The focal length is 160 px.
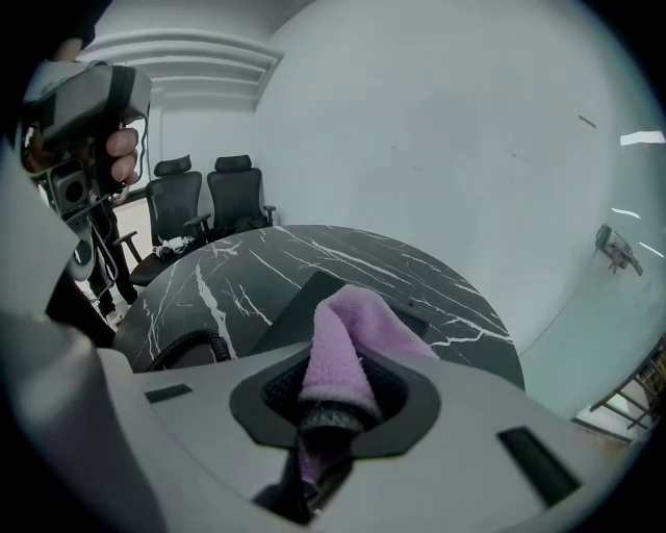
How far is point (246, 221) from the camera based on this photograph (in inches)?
51.61

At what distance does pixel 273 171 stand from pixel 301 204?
51.6cm

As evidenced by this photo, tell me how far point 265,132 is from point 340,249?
5.082 feet

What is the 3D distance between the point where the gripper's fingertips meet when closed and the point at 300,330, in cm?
3.6

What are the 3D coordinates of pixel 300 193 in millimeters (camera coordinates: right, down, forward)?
(-274, -532, 1076)

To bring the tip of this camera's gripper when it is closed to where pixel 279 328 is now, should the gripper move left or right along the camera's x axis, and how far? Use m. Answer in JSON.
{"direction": "left", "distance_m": 0.047}

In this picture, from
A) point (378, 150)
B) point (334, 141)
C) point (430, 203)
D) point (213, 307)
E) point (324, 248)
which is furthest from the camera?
point (334, 141)

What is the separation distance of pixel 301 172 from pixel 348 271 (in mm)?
982

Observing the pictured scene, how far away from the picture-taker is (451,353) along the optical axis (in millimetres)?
191

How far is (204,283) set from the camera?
267mm

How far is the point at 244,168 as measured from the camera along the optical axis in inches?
49.39

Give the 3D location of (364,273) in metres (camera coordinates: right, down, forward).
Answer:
(0.063, 0.018, 0.359)

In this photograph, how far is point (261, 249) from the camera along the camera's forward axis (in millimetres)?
415

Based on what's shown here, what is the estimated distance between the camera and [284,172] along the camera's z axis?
44.46 inches

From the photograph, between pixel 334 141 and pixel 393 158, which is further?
pixel 334 141

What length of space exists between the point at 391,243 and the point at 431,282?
232mm

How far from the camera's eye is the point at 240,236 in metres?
0.475

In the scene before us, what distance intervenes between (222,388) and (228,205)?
1.661 metres

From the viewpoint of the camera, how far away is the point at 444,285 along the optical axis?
342 millimetres

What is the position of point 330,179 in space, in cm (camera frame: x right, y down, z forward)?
(-4.3, -51.5, 87.0)

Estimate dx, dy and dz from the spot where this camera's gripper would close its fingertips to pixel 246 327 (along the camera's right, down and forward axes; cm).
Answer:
(-12.9, 3.9, 9.9)

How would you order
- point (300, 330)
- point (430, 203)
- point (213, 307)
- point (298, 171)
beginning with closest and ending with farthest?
point (300, 330) → point (213, 307) → point (430, 203) → point (298, 171)

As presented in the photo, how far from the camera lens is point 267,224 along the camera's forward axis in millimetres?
1365

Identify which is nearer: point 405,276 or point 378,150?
point 405,276

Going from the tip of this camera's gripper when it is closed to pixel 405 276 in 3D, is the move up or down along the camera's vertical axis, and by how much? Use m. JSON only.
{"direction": "up", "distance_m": 0.026}

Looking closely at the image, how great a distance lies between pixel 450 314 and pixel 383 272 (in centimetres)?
17.5
